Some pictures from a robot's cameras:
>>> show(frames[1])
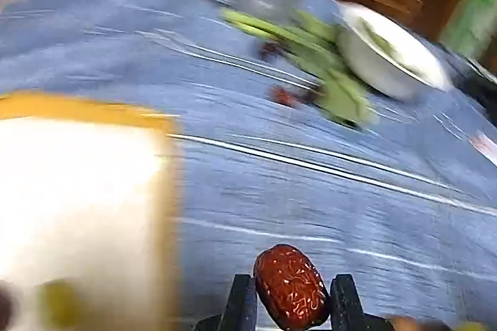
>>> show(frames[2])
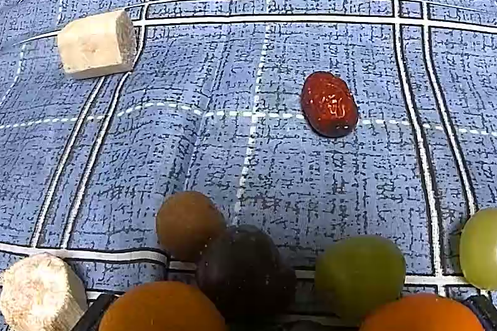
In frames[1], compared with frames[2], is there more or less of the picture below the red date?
less

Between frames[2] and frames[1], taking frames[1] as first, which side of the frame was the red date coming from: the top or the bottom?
the bottom

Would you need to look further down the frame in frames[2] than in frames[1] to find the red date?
no

